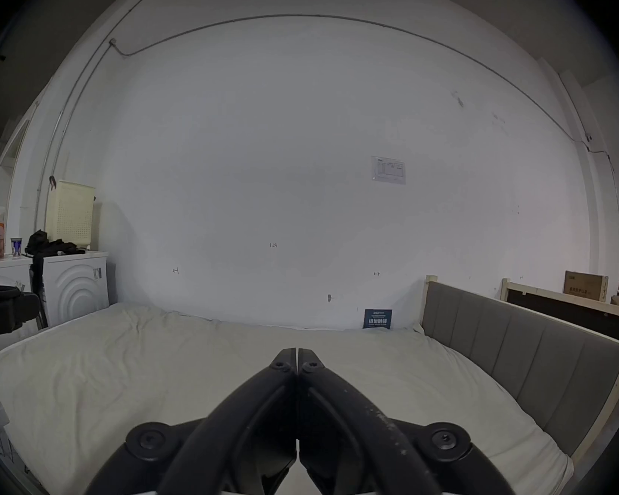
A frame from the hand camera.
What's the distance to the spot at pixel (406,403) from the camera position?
~483 millimeters.
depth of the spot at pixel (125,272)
~1172 millimeters.
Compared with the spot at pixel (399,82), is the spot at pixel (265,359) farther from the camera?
No.
